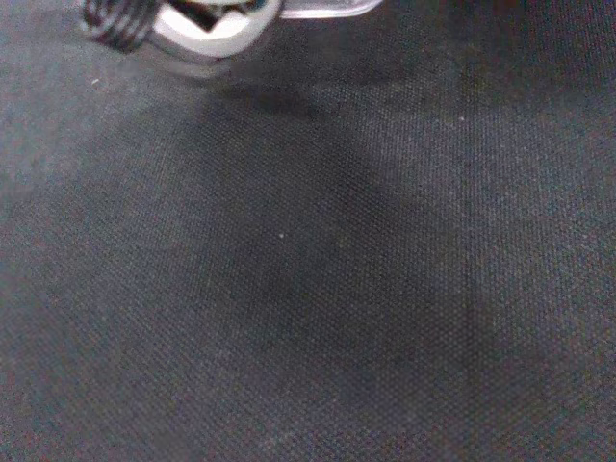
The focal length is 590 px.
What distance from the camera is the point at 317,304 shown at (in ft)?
0.355

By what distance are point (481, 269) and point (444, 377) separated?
21mm

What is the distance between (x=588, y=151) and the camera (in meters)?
0.115

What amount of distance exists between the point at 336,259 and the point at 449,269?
21 mm

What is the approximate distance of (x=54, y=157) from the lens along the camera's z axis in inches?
5.45

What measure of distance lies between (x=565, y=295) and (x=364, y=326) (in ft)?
0.114

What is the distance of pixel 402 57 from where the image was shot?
0.449 ft

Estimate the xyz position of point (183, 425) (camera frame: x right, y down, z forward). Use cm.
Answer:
(-2.2, 3.3, 10.1)

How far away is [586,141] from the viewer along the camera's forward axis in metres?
0.117

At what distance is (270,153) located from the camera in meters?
0.128

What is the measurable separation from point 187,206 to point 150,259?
0.014m

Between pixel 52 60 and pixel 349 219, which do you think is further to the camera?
pixel 52 60

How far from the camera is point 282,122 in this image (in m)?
0.132

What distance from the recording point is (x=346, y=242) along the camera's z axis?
114mm

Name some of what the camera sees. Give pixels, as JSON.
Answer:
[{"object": "weighing funnel", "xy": [322, 11]}]

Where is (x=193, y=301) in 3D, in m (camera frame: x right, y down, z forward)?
(-0.022, 0.013, 0.113)

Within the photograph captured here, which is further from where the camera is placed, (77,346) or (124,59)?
(124,59)
